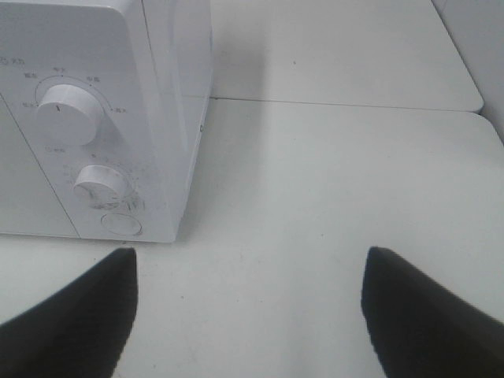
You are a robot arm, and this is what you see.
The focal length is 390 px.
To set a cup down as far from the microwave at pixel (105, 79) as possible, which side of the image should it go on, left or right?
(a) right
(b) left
a
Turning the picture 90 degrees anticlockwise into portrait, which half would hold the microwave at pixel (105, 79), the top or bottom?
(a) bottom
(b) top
a
